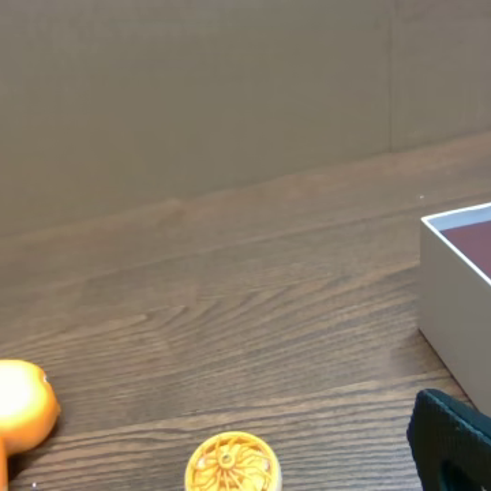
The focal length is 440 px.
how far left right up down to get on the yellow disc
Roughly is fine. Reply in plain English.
Needs 2cm to the right and 14cm down to point at the yellow disc.

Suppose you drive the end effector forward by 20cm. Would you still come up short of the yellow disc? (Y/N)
N

